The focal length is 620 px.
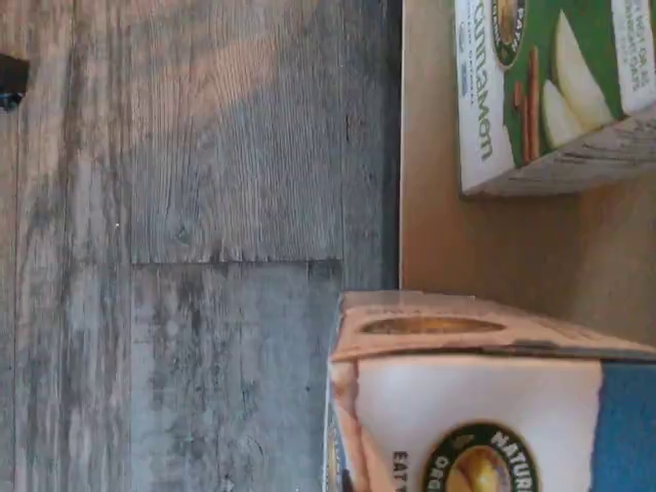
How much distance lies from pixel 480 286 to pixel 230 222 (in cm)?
16.4

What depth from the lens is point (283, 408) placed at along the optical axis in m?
0.389

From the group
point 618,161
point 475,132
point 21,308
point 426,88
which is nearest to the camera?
point 618,161

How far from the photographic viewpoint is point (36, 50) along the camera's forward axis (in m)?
0.393

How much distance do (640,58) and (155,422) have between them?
1.089ft

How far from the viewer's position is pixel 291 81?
1.309 ft

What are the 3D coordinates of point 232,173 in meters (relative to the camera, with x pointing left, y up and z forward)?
(0.067, 0.053, 0.394)

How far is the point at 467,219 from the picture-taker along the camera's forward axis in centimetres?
32.0

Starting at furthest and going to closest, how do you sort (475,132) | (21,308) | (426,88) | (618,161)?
1. (21,308)
2. (426,88)
3. (475,132)
4. (618,161)

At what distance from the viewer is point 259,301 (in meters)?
0.391

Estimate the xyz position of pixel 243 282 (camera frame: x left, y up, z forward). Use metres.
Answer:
(0.059, -0.016, 0.391)

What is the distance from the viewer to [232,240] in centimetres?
39.2

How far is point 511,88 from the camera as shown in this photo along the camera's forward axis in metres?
0.238

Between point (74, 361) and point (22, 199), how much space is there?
0.106 meters

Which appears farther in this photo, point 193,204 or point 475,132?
point 193,204

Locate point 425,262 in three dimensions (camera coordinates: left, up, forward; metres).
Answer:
(-0.046, -0.003, 0.319)

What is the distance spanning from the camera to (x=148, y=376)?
0.385m

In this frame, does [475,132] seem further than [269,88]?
No

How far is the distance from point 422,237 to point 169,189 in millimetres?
170

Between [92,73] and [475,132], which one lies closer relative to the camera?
[475,132]

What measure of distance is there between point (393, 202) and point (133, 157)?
167mm

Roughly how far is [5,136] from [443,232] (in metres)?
0.278

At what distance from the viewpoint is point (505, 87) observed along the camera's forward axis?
0.244m
